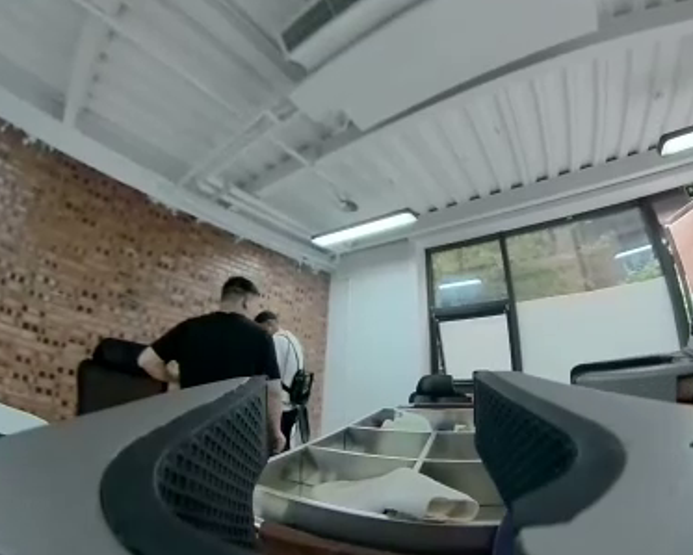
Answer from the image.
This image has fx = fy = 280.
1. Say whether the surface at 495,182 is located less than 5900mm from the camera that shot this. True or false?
true
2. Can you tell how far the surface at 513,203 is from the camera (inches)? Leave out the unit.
104.0
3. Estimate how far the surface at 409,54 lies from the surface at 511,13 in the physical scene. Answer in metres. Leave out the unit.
0.530
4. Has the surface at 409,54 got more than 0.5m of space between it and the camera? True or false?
true
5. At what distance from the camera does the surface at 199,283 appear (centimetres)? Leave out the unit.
270.3
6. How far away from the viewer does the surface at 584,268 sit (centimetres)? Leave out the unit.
252.2
